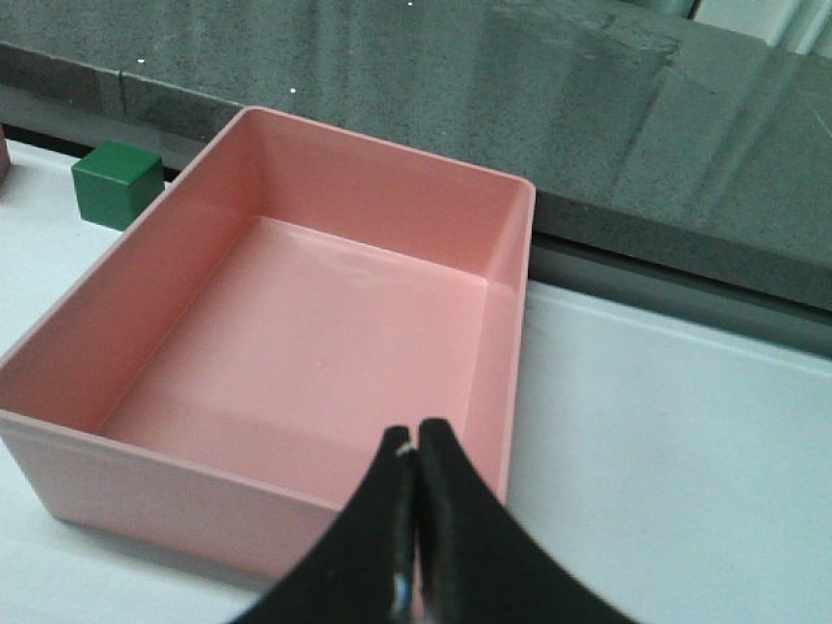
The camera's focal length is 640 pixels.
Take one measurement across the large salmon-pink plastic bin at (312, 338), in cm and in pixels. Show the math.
True span ≈ 23.9 cm
Edge pixels: (65, 295), (513, 416)
Span in pixels = √((513 − 65)² + (416 − 295)²) = 464 px
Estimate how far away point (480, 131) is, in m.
0.573
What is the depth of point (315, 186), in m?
0.539
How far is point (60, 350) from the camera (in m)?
0.331
